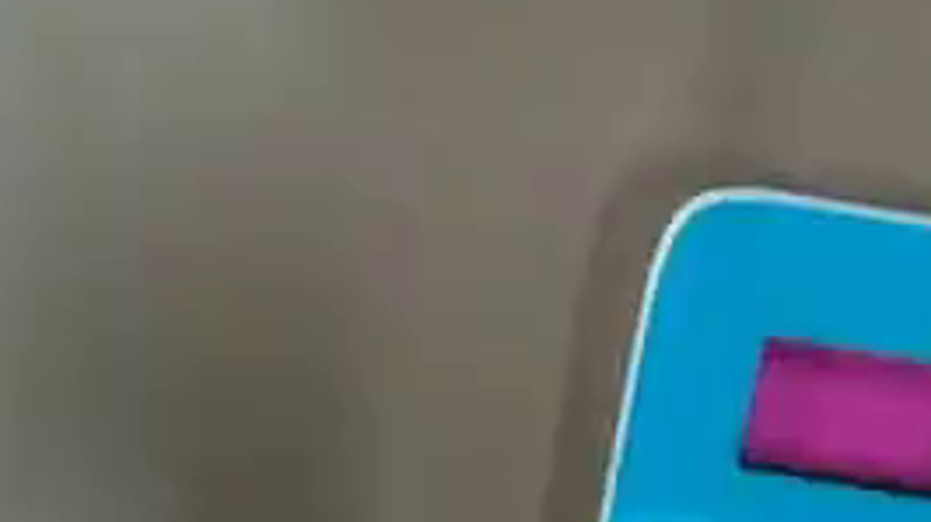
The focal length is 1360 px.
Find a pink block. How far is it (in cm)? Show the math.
Pixel: (862, 418)
Edge pixels: (863, 481), (882, 359)
Size in pixels = sqrt((882 - 863)**2 + (481 - 359)**2) = 123 px
Actual size ~ 1.2 cm
Distance = focal length * actual size / size in pixels = 1360 * 1.2 / 123 = 13.3 cm
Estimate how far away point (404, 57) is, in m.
0.130
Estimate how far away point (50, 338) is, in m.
0.140
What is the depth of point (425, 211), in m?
0.135
